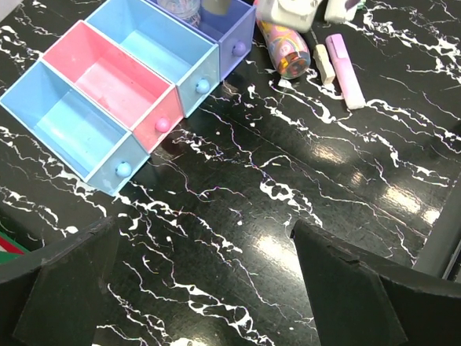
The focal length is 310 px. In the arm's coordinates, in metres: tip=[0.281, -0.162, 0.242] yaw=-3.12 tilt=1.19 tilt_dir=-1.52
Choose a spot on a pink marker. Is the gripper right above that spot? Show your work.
Pink marker: at (336, 46)
Going straight down, the gripper lands at: (220, 264)
Offset right in the picture ~ 0.165 m
Offset up in the picture ~ 0.297 m
Picture right, in the arm's axes = (cos(yaw), sin(yaw)) = (cos(-3.12), sin(-3.12)) = (-1.000, -0.022)
Picture up, in the arm's axes = (-sin(yaw), cos(yaw)) = (0.022, -1.000)
Move = offset right * picture right + offset up * picture up = 0.165 * (-1.000, -0.022) + 0.297 * (0.022, -1.000) = (-0.158, -0.301) m
Target = tip + move = (0.281, -0.162) + (-0.158, -0.301) = (0.123, -0.463) m
Distance to move = sqrt((-0.158)**2 + (-0.301)**2) = 0.340 m
Lined up (within 0.02 m)? 0.340 >= 0.02, so no
